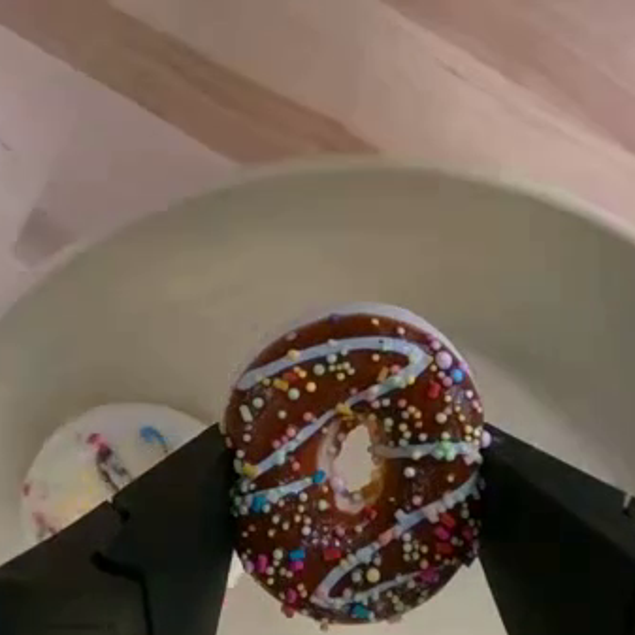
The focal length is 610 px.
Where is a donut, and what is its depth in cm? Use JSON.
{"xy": [353, 553], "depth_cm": 8.8}
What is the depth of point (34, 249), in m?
0.145
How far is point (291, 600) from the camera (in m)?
0.088
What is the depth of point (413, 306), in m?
0.137
